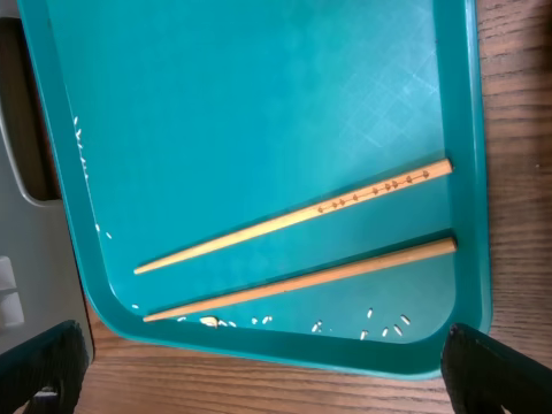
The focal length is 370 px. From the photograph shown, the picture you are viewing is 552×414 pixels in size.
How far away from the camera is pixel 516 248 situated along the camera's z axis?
0.187 m

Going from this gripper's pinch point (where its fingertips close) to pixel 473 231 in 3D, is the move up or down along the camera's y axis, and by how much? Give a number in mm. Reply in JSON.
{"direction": "up", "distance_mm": 23}

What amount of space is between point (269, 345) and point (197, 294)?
0.223 ft

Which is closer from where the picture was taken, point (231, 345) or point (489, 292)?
point (489, 292)

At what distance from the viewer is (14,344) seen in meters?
0.277

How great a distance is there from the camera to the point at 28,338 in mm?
286

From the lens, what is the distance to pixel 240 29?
0.222 metres

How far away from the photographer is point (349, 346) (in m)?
0.229

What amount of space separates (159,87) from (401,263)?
0.195m

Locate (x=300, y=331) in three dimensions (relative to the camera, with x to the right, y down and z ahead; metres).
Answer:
(0.016, 0.082, 0.247)

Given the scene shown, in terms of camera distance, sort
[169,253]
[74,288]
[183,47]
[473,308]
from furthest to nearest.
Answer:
1. [74,288]
2. [169,253]
3. [183,47]
4. [473,308]

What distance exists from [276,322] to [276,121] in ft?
0.436

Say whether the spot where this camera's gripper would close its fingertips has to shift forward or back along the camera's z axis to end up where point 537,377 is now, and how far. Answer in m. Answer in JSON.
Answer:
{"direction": "back", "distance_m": 0.028}

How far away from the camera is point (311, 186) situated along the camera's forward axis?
0.223m

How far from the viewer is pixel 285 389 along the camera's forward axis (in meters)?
0.265

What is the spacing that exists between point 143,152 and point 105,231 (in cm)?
8.3

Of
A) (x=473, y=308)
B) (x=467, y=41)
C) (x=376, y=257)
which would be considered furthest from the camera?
(x=376, y=257)

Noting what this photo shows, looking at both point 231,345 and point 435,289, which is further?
point 231,345

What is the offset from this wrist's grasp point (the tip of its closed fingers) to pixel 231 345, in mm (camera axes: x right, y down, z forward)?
(-27, 62, 163)

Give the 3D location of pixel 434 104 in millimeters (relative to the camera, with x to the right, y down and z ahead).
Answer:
(78, -51, 187)

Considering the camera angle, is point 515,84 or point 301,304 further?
point 301,304

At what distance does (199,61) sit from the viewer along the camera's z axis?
23.8 centimetres

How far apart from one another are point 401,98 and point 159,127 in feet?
0.534

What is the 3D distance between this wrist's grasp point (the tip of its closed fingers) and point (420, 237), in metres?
0.136

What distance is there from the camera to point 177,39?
241 mm

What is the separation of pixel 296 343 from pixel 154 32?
0.227 metres

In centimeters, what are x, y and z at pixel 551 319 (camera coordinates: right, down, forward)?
(13.5, 5.5, 18.7)
